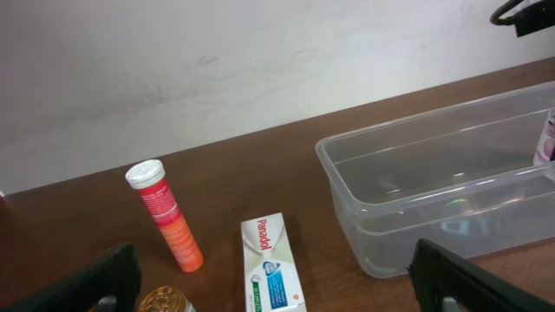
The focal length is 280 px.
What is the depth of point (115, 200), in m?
0.49
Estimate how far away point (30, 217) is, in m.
0.51
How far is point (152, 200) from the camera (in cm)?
26.4
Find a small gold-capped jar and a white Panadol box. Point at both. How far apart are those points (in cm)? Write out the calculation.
Small gold-capped jar: pixel (165, 300), depth ≈ 23.2 cm
White Panadol box: pixel (272, 284), depth ≈ 25.5 cm
Gap across the image ≈ 8.9 cm
Depth gap = 25.5 − 23.2 = 2.3 cm
Straight-line distance = √(gap across the image² + depth gap²) = √(8.9² + 2.3²) = 9.2 cm
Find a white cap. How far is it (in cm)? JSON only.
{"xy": [145, 173], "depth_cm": 25.3}
